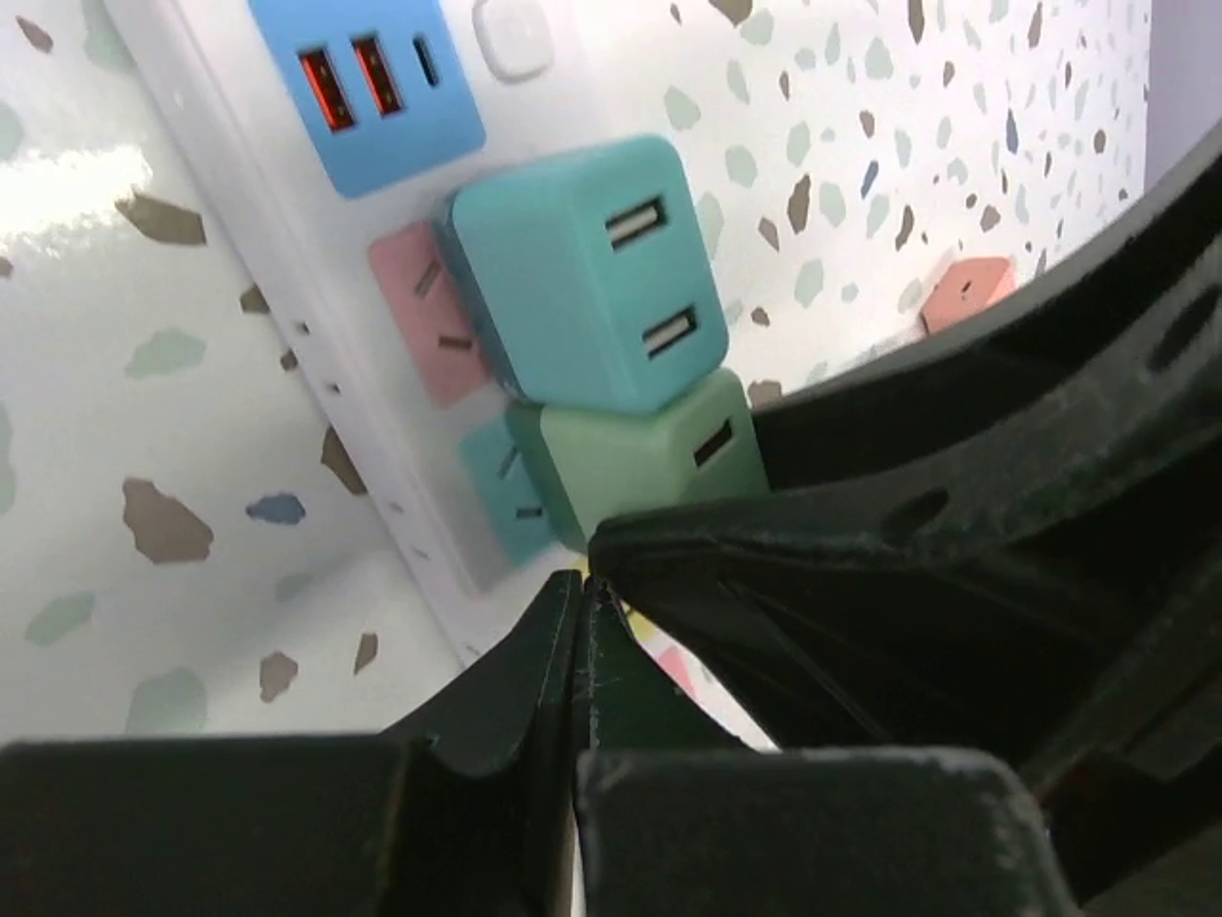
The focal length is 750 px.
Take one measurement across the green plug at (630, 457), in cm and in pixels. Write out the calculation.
Actual span ~ 4.9 cm
Endpoints: (533, 481), (754, 427)
Apparent span = sqrt((754 - 533)**2 + (481 - 427)**2) = 228 px
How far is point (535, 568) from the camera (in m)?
0.169
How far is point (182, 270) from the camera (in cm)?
14.1
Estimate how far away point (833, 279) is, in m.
0.281
